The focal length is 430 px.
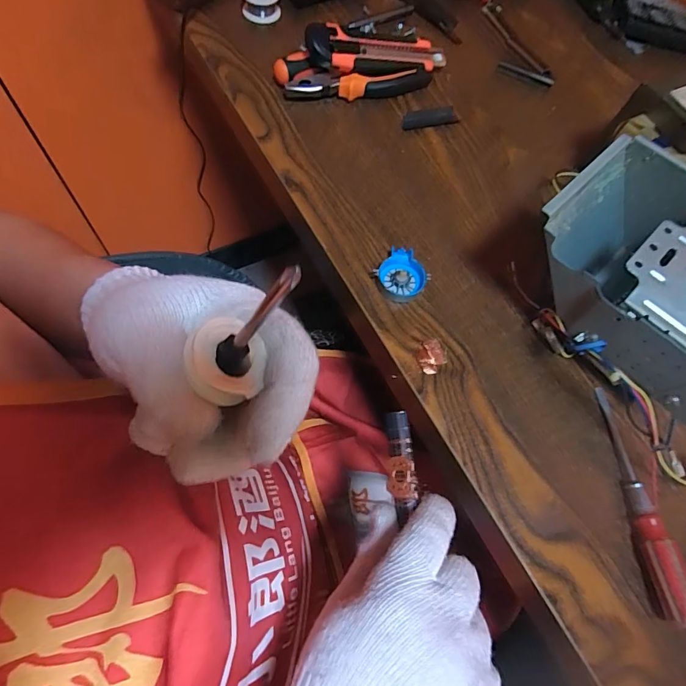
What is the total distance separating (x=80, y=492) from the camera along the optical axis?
214 mm

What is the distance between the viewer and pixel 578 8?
0.534 meters

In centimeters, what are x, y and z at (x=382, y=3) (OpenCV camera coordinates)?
(4.7, -40.0, 50.2)

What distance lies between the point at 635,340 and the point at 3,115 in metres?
0.935

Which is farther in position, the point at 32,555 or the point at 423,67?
the point at 423,67

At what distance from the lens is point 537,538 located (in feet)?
0.934

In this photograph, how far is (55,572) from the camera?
0.646 ft

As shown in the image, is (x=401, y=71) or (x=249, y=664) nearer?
(x=249, y=664)

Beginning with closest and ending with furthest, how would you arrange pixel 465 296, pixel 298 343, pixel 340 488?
pixel 298 343
pixel 465 296
pixel 340 488

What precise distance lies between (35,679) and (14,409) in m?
0.113

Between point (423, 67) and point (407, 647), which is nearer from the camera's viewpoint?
point (407, 647)

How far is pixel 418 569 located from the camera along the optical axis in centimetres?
22.0

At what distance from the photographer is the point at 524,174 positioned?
419 millimetres

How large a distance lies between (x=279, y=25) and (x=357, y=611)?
1.920 ft

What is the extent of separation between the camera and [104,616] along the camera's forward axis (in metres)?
0.198

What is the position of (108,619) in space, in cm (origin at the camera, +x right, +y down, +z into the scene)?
(-10.9, 12.8, 19.7)

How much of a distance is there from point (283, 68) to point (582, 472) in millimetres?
446

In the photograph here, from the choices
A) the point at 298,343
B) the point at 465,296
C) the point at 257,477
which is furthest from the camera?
the point at 465,296

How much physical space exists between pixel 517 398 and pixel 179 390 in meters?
0.256

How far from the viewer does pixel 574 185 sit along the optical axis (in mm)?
267

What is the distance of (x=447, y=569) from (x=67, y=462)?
20.6cm

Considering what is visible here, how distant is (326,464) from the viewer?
44.1cm

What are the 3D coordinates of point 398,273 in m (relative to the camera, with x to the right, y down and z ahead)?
(0.046, -0.057, 0.351)
